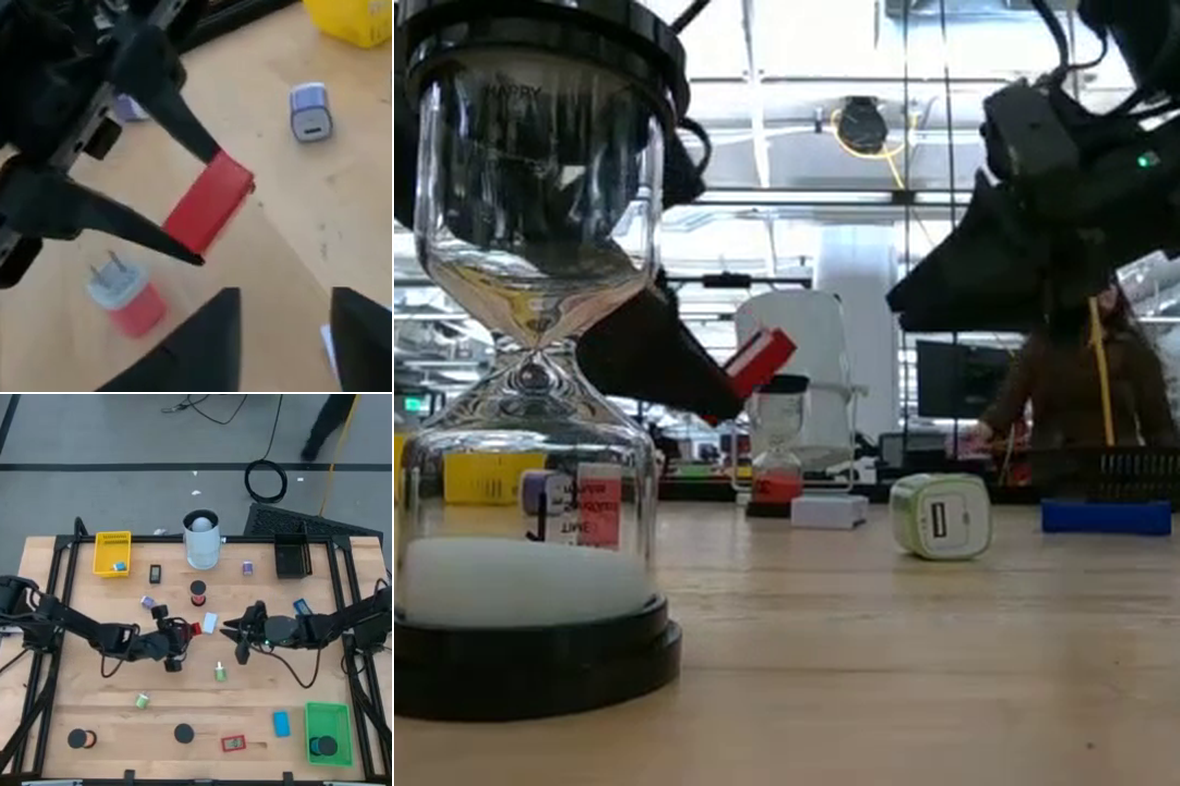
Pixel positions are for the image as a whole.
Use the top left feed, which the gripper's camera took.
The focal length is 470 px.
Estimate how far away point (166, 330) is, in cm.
26.6
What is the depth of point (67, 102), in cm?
19.7
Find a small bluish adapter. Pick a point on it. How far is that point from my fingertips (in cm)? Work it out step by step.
Where the fingertips would meet: at (284, 304), depth ≈ 10.9 cm
Small bluish adapter: at (309, 113), depth ≈ 34.0 cm
Ahead = object depth − fingertip depth = 34.0 − 10.9 = 23.1 cm
Right of the fingertips ≈ 4.0 cm
Down from the fingertips ≈ -10.0 cm
Distance = √(ahead² + right² + down²) = √(23.1² + 4.0² + (-10.0)²) = 25.5 cm
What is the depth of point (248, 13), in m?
0.557
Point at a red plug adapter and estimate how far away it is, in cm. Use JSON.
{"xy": [127, 298], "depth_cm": 24.9}
